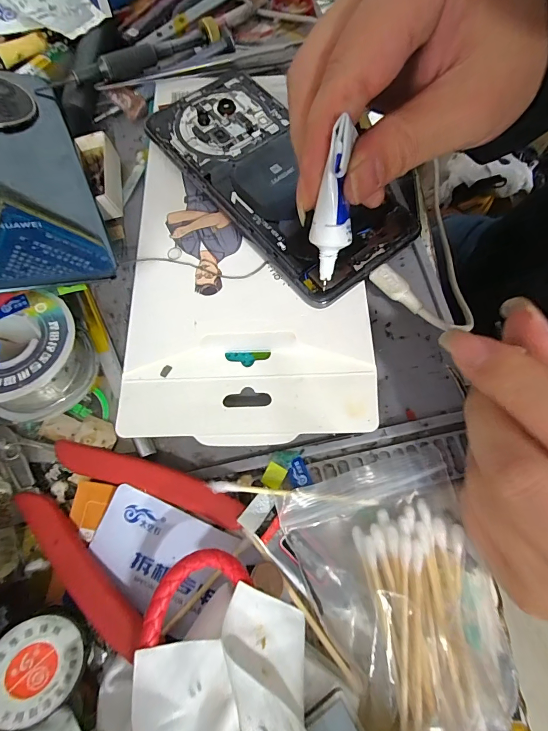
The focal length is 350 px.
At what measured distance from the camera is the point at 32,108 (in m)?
0.200

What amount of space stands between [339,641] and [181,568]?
66 mm

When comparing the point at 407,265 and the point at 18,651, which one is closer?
the point at 18,651

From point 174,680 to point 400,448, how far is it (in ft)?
0.391

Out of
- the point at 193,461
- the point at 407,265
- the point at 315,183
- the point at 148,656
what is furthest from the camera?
the point at 407,265

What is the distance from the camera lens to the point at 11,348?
16.0cm

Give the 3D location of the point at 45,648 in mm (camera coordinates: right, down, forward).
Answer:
(-81, 100, 125)

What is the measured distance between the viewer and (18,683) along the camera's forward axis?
0.119 m

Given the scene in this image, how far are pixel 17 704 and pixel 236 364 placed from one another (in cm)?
14.1

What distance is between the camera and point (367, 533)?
0.482 ft

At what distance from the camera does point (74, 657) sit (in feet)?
0.420

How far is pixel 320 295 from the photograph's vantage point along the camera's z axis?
0.172 metres

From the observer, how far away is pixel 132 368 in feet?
0.561

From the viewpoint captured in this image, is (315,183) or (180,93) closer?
(315,183)

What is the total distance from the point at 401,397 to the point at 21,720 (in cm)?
18.4

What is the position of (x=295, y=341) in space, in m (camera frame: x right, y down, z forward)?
(0.010, -0.012, 0.172)

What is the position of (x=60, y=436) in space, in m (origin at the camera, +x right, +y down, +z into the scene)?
(-0.100, 0.033, 0.166)

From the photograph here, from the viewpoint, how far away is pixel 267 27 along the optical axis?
0.258m

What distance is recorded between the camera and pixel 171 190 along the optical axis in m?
0.205

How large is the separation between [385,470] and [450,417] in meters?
0.041

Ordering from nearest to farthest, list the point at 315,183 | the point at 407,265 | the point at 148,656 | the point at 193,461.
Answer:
the point at 148,656 < the point at 315,183 < the point at 193,461 < the point at 407,265

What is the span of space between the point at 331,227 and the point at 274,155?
0.286ft
